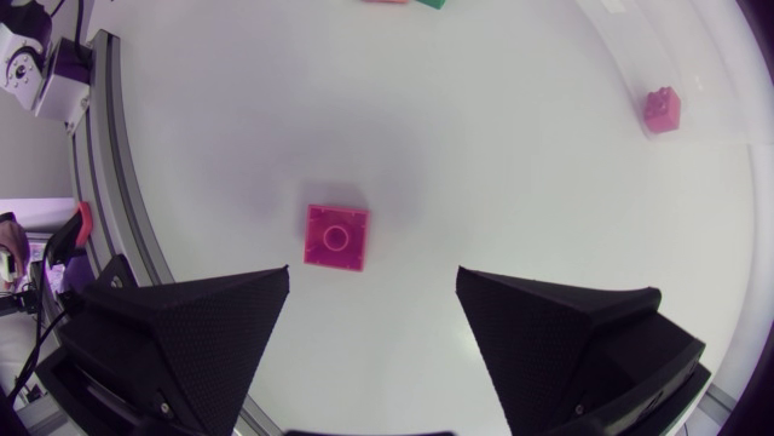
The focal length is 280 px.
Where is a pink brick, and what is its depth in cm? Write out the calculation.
Position in the image: (336, 224)
Edges: (306, 234), (365, 241)
Size in the image = √((365 − 306)² + (241 − 234)²) = 59 px
True size ≈ 3.1 cm
Depth = focal length × true size ÷ size in the image = 280 × 3.1 ÷ 59 = 14.7 cm
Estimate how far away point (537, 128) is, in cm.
14.9
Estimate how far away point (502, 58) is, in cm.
14.9
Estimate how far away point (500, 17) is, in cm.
14.8
